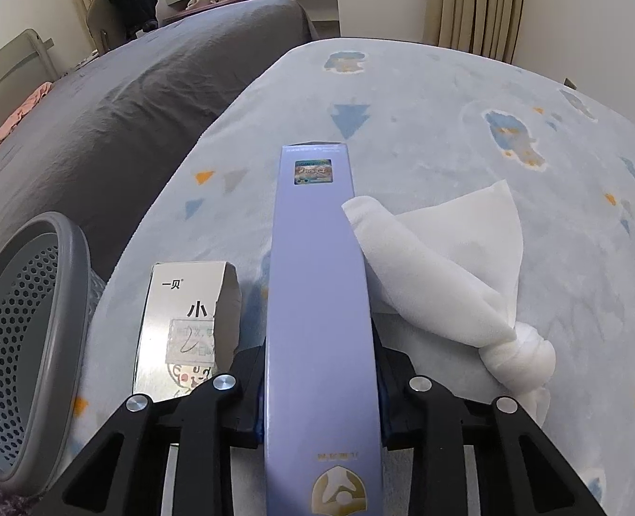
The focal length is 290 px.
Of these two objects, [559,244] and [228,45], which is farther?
[228,45]

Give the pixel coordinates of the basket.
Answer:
[59,270]

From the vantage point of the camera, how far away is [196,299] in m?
0.111

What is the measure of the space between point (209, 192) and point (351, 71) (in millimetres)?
213

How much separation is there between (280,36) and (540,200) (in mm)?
821

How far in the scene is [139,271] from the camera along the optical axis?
15.5 cm

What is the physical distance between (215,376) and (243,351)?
1.6 centimetres

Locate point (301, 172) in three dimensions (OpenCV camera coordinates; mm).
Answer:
(-7, -37, 120)

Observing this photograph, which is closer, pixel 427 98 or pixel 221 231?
pixel 221 231

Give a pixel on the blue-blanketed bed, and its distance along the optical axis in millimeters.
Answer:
(461, 129), 201 millimeters

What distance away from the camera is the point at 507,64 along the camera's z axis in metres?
0.300

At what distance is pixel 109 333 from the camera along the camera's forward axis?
134 mm

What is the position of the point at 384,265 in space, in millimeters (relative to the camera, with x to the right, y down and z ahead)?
(22, 2, 95)

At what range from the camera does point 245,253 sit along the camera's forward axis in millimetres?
154

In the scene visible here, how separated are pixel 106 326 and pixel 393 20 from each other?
1921mm

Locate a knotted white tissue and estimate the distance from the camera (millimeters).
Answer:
(438, 270), 91 millimeters

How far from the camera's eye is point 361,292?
3.57 inches

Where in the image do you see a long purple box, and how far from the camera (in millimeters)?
(319, 317), 87 millimeters

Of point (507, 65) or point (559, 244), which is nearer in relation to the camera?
point (559, 244)

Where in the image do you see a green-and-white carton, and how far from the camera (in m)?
(178, 326), 0.104 m

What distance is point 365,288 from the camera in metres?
0.091

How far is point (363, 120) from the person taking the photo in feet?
0.698
